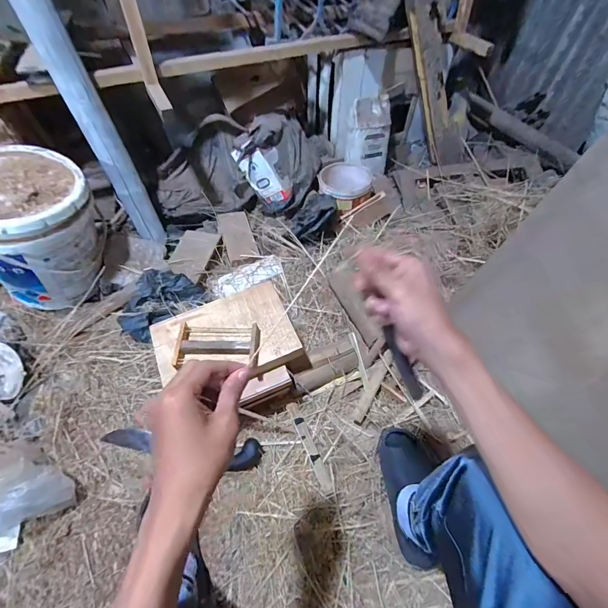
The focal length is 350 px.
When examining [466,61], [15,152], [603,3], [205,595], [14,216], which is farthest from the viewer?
[466,61]

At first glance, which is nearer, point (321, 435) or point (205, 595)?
point (205, 595)

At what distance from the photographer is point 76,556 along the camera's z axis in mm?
677

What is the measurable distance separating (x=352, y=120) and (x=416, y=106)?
0.922 ft

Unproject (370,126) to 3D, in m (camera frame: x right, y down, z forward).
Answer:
(0.239, -0.633, 1.226)

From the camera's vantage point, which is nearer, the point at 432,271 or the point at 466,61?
the point at 432,271

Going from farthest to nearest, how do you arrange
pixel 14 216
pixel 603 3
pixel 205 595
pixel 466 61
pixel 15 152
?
1. pixel 466 61
2. pixel 603 3
3. pixel 15 152
4. pixel 14 216
5. pixel 205 595

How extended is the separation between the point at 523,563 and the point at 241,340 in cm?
56.5

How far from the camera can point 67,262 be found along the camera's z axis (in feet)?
2.942

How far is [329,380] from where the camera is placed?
0.814m

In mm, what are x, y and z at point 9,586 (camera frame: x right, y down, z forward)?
(-530, 510, 646)

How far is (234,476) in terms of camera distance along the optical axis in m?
0.766

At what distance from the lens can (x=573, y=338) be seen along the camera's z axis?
0.743 meters

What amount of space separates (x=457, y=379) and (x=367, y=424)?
21.04 inches

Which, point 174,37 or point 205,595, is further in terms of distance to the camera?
point 174,37

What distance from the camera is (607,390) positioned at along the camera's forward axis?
0.705 metres

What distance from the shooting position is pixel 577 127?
128.2cm

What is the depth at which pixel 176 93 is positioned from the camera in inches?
50.78

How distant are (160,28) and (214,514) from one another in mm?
1563

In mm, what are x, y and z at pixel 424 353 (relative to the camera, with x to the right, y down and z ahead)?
(115, 46, 325)

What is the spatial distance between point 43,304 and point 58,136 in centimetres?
60.7

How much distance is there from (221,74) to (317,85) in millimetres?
350

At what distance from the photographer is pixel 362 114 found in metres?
1.203
